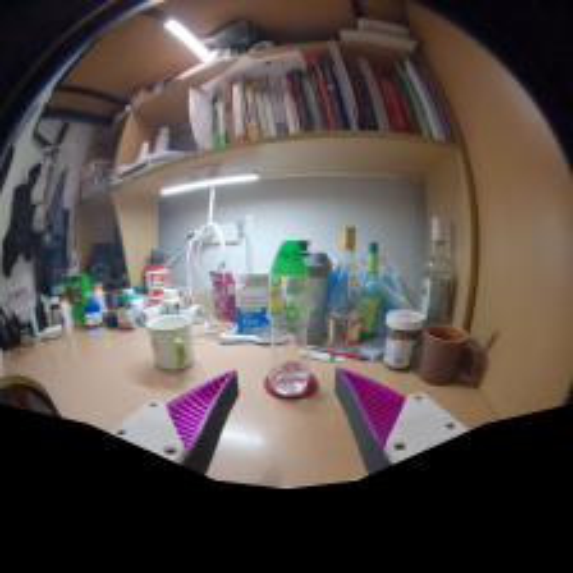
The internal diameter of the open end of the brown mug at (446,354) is 88 mm.
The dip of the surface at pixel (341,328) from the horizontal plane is 90 deg.
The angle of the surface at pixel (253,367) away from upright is 90 deg.
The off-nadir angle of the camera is 80 deg.
